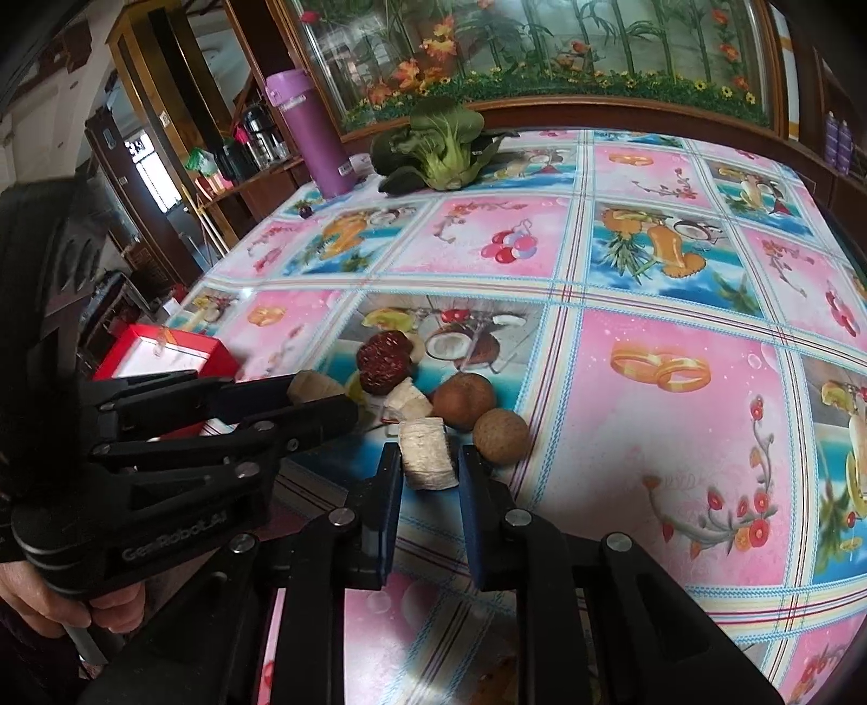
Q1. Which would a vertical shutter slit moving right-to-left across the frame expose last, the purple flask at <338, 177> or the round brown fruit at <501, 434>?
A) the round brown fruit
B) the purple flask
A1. B

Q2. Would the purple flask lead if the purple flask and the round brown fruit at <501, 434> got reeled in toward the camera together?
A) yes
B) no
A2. B

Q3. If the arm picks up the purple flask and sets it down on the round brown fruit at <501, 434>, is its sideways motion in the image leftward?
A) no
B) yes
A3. A

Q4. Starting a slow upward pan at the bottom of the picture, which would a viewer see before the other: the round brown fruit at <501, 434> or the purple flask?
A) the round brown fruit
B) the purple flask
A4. A

